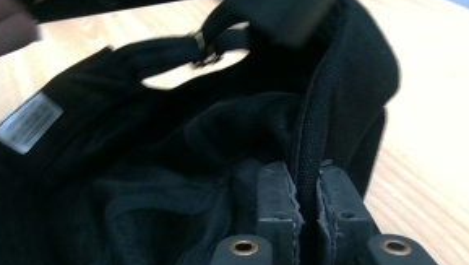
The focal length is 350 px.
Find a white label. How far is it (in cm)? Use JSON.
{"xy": [26, 122], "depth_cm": 17.9}
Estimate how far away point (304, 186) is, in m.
0.097
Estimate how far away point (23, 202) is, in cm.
18.1
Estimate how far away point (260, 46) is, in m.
0.178
